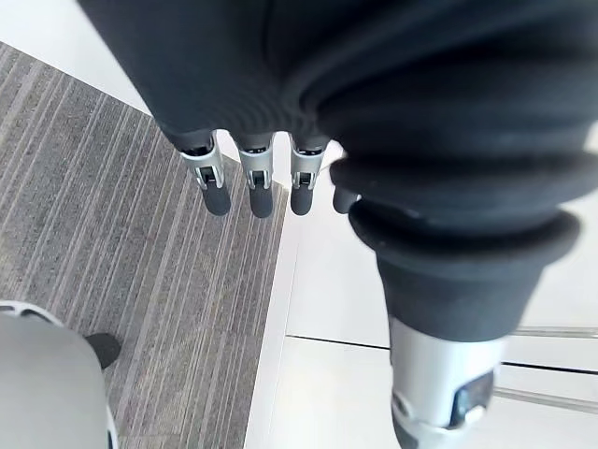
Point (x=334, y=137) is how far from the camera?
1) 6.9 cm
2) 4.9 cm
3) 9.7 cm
1) 6.9 cm

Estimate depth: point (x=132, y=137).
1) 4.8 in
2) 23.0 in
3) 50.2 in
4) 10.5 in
2) 23.0 in

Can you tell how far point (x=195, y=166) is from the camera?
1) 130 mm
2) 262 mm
1) 130 mm

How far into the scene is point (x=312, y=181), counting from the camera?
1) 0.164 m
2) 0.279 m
1) 0.164 m

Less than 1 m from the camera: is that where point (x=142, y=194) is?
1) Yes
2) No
1) Yes

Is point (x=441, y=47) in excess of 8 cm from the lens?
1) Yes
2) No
2) No

